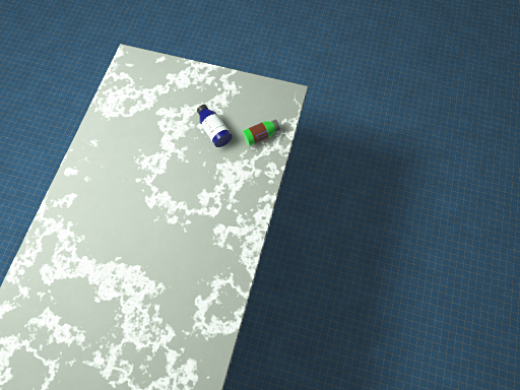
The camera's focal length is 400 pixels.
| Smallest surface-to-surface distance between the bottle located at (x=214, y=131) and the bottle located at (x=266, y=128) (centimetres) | 2.9 |
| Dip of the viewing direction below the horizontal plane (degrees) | 70 |
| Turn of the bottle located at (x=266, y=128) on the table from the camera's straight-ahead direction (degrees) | 66 |
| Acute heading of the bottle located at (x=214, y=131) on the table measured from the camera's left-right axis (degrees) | 57 |
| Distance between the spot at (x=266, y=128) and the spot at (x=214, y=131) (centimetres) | 13.2 |
